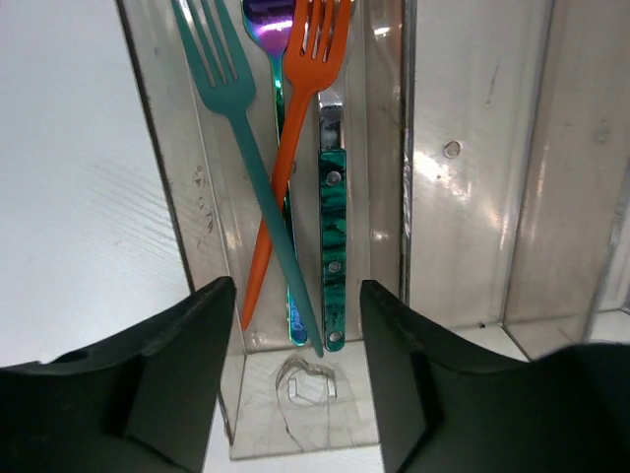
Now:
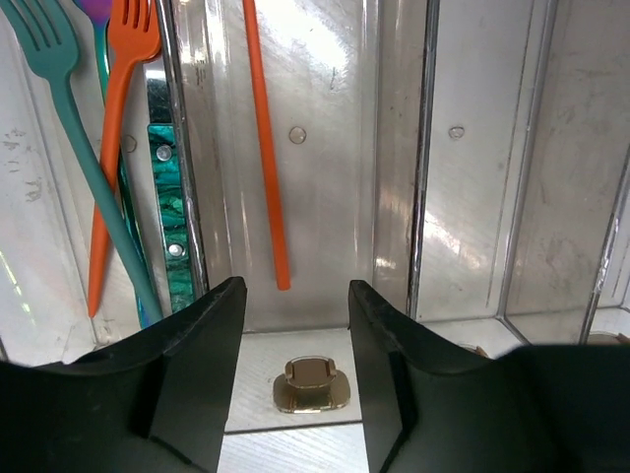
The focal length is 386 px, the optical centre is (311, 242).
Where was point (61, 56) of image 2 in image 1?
[238, 91]
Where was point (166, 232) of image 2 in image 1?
[327, 250]
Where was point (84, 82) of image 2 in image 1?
[253, 111]
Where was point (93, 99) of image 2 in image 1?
[259, 127]
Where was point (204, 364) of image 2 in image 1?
on the gripper
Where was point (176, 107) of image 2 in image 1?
[347, 133]
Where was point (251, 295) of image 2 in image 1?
hidden
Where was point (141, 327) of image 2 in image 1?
[288, 336]
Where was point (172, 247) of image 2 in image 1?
[331, 264]
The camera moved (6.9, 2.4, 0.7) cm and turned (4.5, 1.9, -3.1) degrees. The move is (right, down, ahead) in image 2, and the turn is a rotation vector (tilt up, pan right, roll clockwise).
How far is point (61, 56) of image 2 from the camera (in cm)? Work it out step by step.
In image 1: (238, 91)
Lens distortion: small
Corrected for the turn = (238, 91) rotated by (-4.5, -1.9, 3.1) degrees = (234, 120)
Shift in x = 234 - 61 = 173 px
Pixels from centre = 234 - 311 = -77 px
Depth = (focal length · move right - pixels from centre · move ahead) / shift = (386 · 6.9 - (-77) · 0.7) / 173 = (2663.4 - (-53.9)) / 173 = 2717.3 / 173 = 15.7 cm
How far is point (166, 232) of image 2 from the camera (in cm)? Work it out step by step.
In image 1: (327, 250)
Lens distortion: small
Corrected for the turn = (327, 250) rotated by (-4.5, -1.9, 3.1) degrees = (313, 281)
Shift in x = 313 - 166 = 147 px
Pixels from centre = 313 - 311 = 2 px
Depth = (focal length · move right - pixels from centre · move ahead) / shift = (386 · 6.9 - 2 · 0.7) / 147 = (2663.4 - 1.4) / 147 = 2662 / 147 = 18.1 cm
